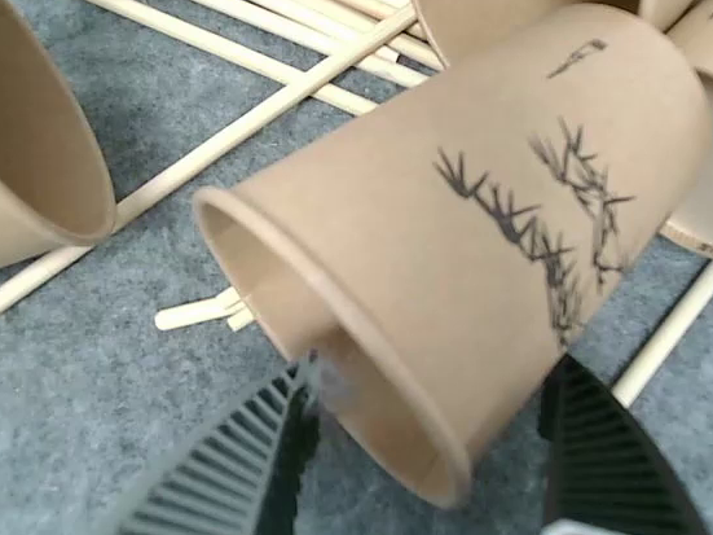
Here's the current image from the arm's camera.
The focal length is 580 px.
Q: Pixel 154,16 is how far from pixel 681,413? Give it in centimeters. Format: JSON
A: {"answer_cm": 19.2}
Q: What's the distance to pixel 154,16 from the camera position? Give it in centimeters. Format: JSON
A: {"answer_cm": 18.1}
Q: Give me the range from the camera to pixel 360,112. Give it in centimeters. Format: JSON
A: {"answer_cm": 17.7}
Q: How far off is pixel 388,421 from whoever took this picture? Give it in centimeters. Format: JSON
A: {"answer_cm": 13.1}
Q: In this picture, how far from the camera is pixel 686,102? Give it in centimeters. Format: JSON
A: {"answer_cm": 11.5}
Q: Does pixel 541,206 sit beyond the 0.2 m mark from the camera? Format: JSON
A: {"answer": false}
